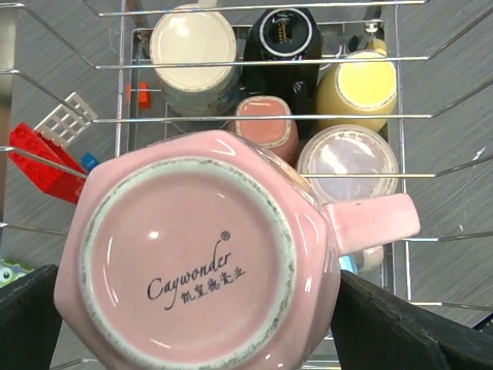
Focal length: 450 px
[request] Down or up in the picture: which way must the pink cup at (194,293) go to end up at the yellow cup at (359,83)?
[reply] up
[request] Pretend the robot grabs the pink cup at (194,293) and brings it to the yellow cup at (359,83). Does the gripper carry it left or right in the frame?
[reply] right
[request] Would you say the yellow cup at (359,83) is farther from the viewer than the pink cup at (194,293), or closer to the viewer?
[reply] farther
